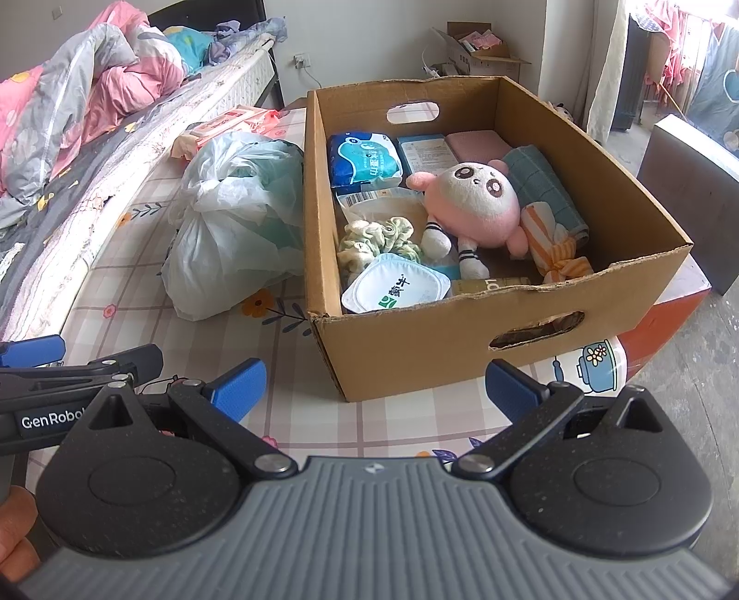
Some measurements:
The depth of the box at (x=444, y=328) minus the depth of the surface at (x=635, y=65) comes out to -95.8 cm.
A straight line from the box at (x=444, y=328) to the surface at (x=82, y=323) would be 44.1 cm long.
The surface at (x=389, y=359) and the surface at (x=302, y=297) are 15.1 cm apart.
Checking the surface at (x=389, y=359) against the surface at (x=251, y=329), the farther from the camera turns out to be the surface at (x=251, y=329).
